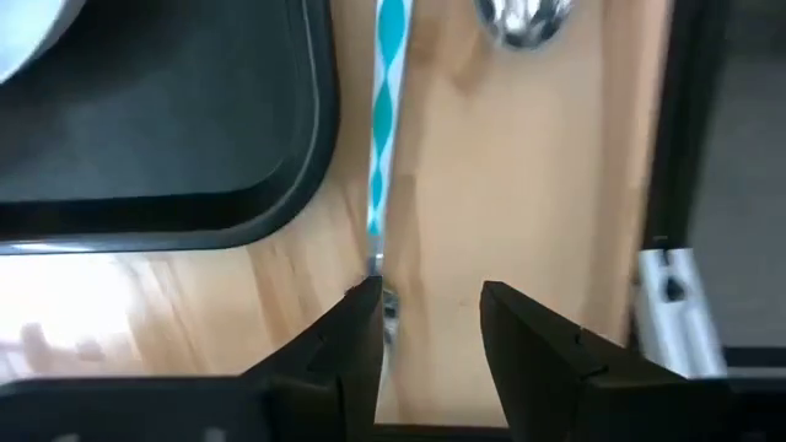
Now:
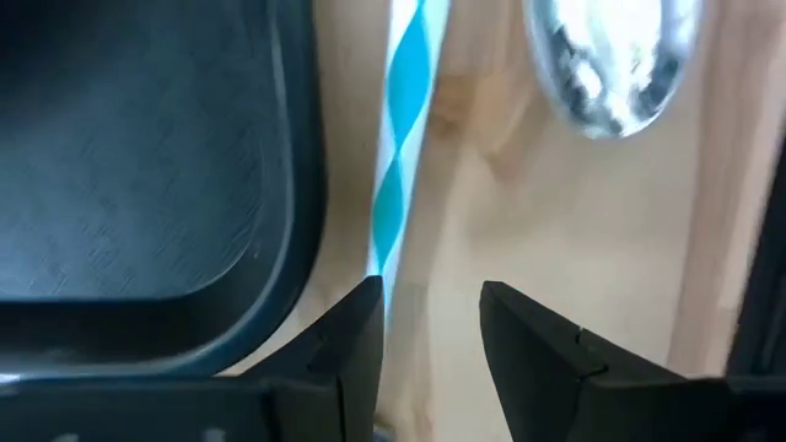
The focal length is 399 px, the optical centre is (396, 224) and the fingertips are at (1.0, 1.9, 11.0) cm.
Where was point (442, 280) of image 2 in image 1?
[426, 175]
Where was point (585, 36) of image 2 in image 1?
out of view
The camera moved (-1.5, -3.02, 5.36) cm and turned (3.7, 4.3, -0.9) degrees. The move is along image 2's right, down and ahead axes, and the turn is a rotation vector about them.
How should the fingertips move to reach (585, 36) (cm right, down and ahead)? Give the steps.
Same point in image 1: out of view, so can't triangulate
Depth ≈ 9.5 cm
Right of the camera = (x - centre x) × depth / focal length = (585 - 396) × 9.5 / 399 = 4.5 cm
Down from the camera = (y - centre y) × depth / focal length = (36 - 224) × 9.5 / 399 = -4.5 cm
Offset = (right, down, depth) - fingertips = (4.5, -4.5, 9.5) - (1.0, 1.9, 11.0) = (3.5, -6.4, -1.5) cm
Between the fingers? no
